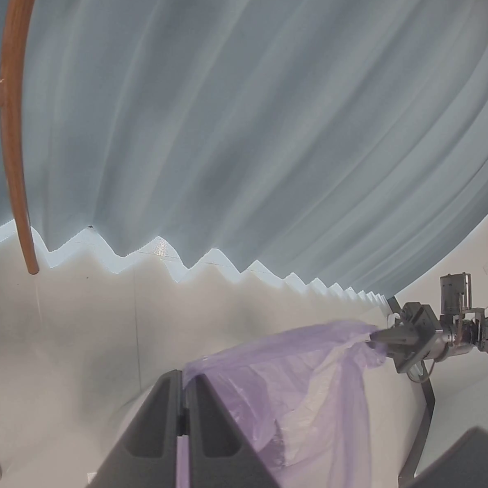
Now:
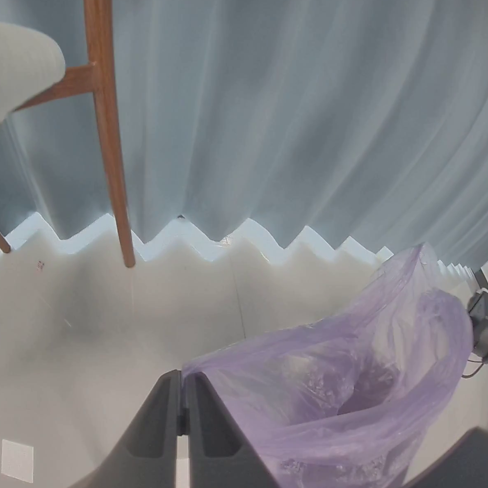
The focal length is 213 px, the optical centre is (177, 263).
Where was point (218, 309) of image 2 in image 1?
[114, 322]
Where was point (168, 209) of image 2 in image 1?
[77, 219]
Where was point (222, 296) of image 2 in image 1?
[120, 309]
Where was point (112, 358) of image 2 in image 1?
[6, 363]
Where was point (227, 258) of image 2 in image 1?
[132, 272]
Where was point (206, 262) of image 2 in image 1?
[110, 274]
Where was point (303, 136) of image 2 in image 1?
[212, 165]
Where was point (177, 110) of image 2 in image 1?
[89, 127]
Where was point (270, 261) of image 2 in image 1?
[174, 279]
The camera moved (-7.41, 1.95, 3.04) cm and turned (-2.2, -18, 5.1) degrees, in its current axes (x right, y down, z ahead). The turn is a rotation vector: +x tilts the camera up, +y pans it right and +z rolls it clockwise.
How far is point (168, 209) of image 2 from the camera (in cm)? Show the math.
Match in image 1: (77, 219)
Lens distortion: too large to triangulate
Depth ≈ 52.8 cm
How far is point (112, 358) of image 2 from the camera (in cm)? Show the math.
Match in image 1: (6, 363)
Lens distortion: too large to triangulate
Depth ≈ 39.1 cm
